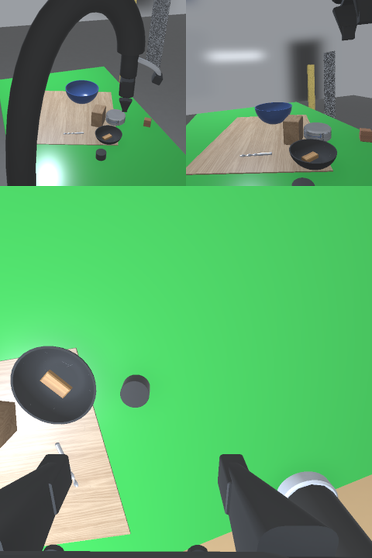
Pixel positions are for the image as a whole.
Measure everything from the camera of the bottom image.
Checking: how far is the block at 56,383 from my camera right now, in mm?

346 millimetres.

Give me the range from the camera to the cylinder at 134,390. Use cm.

35.0 centimetres.

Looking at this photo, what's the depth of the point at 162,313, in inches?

13.6 inches.

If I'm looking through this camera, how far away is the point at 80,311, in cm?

33.4 centimetres.

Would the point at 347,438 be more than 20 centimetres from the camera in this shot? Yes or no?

Yes.

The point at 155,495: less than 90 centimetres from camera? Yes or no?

Yes.

